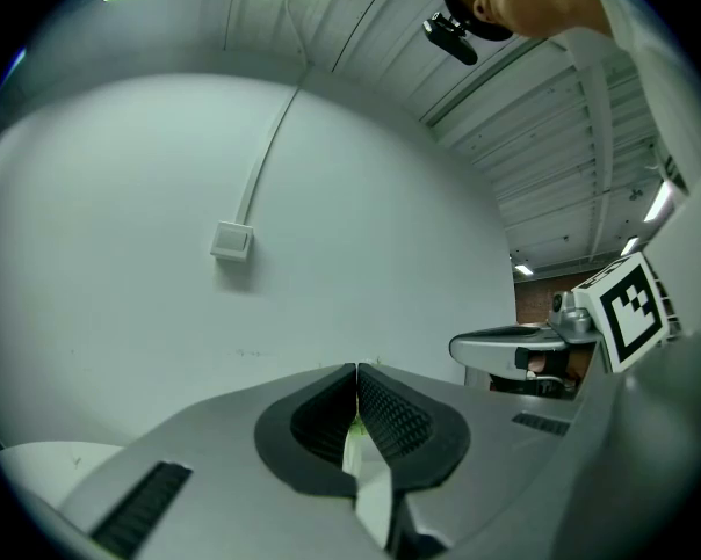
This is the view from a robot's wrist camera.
Q: How far apart are point (x=362, y=340) and point (x=287, y=326) in real space, point to point? Tell me briefly.
A: Measured in 3D, the distance from point (x=362, y=340) to point (x=287, y=326) is 22.8 cm.
Q: How far apart are point (x=370, y=318) and point (x=279, y=310) in real space, point to point? Tell me briefly.
A: Measured in 3D, the distance from point (x=370, y=318) to point (x=279, y=310) is 27.7 cm.
Q: How far apart are point (x=448, y=176) and point (x=369, y=311) in real space, point to point? Tell me briefly.
A: Measured in 3D, the distance from point (x=448, y=176) to point (x=369, y=311) is 109.6 cm.
Q: In this photo, does point (x=369, y=311) lie less than 110 cm from the point the shot was taken from? (Y/N)
A: Y
Q: what depth is point (x=362, y=340) at
Tell me briefly.
A: In camera coordinates, point (x=362, y=340) has a depth of 52.1 cm.
